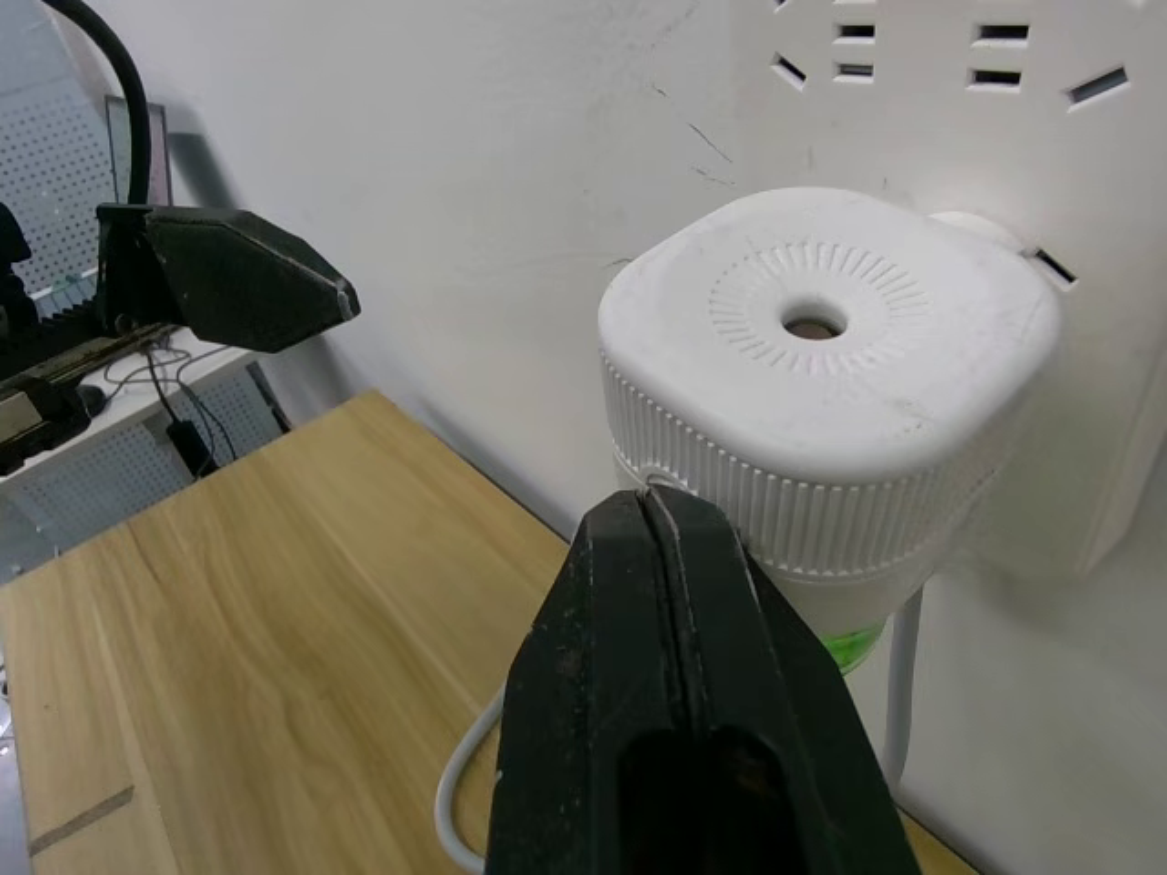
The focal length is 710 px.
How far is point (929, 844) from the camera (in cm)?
25.8
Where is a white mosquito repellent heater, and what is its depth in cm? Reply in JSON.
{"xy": [825, 354], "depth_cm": 8.9}
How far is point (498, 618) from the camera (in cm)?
40.3
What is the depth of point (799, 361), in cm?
8.8
